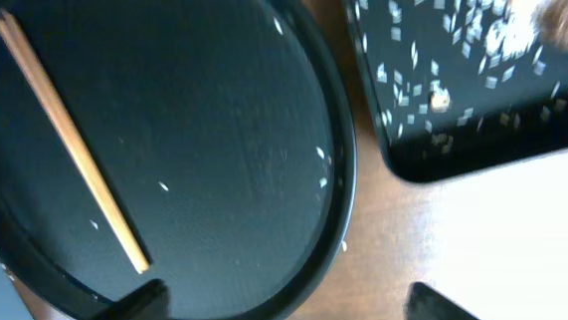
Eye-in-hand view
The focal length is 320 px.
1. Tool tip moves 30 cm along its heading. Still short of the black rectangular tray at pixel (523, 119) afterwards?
No.
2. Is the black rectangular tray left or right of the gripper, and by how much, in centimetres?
Right: 16.4 cm.
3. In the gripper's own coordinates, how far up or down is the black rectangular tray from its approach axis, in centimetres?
Up: 1.6 cm.
